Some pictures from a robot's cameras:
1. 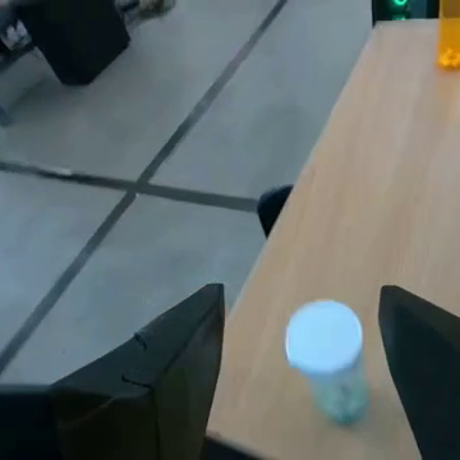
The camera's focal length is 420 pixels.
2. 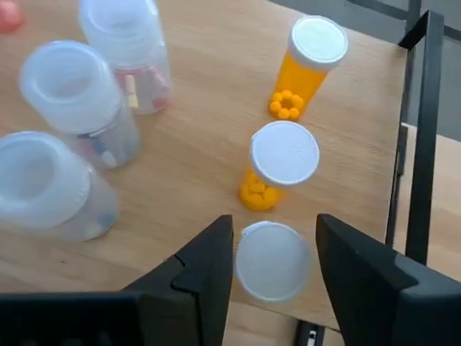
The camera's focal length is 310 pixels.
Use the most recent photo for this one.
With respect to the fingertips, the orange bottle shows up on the right side of the frame.
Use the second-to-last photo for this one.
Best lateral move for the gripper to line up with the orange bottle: right.
